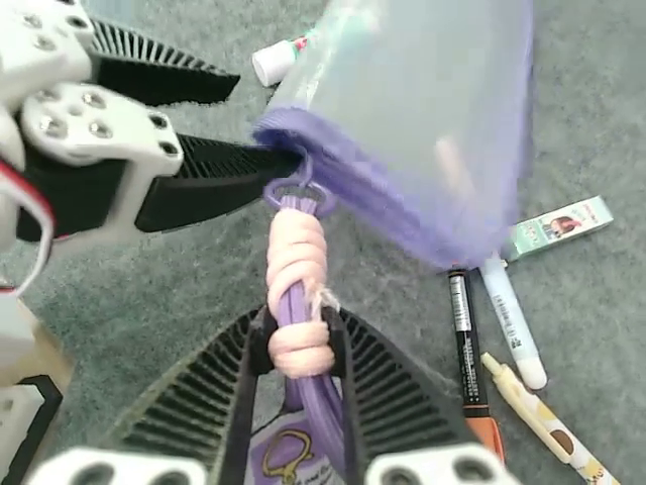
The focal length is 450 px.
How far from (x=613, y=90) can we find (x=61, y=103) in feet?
1.060

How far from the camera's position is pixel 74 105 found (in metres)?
0.114

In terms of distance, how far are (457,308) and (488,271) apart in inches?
1.06

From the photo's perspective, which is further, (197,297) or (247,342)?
(197,297)

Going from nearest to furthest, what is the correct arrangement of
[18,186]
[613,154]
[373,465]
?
[373,465]
[18,186]
[613,154]

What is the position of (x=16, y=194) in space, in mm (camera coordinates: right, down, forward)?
(-74, -11, 106)

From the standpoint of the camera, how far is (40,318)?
0.230 meters

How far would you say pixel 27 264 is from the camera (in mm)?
239

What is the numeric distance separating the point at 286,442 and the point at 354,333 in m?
0.037

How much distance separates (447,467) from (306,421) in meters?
0.057

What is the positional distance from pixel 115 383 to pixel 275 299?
140 mm

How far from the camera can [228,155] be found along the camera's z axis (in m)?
0.161

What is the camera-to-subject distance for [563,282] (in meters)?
0.251

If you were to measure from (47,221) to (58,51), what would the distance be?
42 mm

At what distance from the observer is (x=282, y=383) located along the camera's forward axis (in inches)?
8.85

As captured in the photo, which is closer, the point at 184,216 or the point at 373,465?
the point at 373,465

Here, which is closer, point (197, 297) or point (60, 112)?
point (60, 112)

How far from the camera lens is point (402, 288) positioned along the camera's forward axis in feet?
0.803

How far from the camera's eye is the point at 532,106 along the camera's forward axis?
294mm

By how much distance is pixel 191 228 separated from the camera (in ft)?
0.823

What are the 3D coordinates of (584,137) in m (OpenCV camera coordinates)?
(0.158, -0.066, 0.287)

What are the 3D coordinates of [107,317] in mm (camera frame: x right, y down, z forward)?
(-114, 38, 232)

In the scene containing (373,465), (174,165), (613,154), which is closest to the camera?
(373,465)
